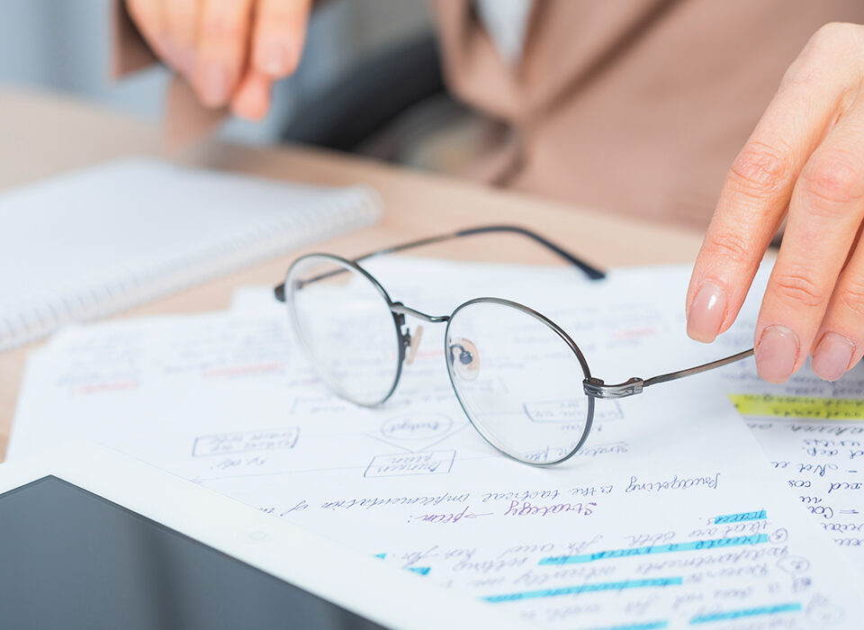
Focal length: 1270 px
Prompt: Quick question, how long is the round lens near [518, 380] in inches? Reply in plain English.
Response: It comes to about 2.0 in.

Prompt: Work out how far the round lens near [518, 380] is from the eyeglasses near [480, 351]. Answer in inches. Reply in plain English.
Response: Looks like 0.6 in.

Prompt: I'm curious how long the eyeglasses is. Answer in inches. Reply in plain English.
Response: About 5.2 in, I think.

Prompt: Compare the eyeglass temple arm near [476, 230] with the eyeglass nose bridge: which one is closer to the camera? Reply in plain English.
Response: It looks like the eyeglass nose bridge is nearer.

